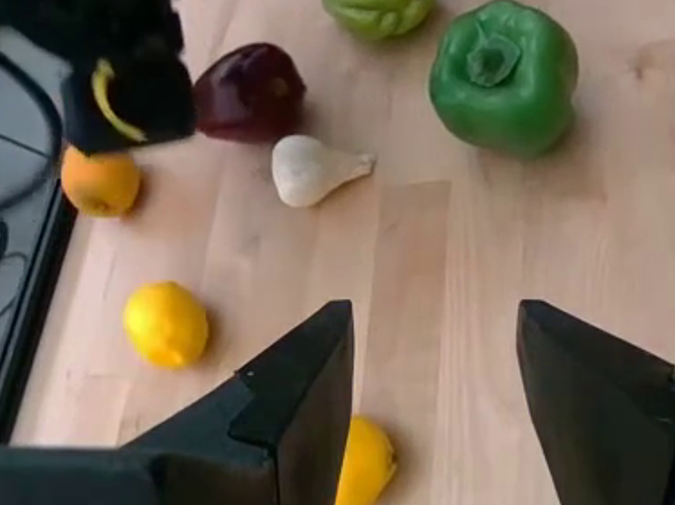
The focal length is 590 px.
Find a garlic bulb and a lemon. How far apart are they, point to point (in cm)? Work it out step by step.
Garlic bulb: pixel (313, 168), depth ≈ 38.2 cm
Lemon: pixel (165, 316), depth ≈ 37.8 cm
Offset across the image ≈ 13.6 cm
Depth offset = 38.2 - 37.8 = 0.4 cm
Distance = √(offset across the image² + depth offset²) = √(13.6² + 0.4²) = 13.6 cm
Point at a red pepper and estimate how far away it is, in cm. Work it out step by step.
Pixel: (248, 91)
Edges: (249, 45), (249, 141)
Apparent size = 141 - 45 = 96 px
True size ≈ 6.6 cm
Depth = focal length × true size / apparent size = 590 × 6.6 / 96 = 40.6 cm
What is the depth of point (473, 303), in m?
0.34
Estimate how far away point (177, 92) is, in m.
0.29
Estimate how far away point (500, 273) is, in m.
0.34
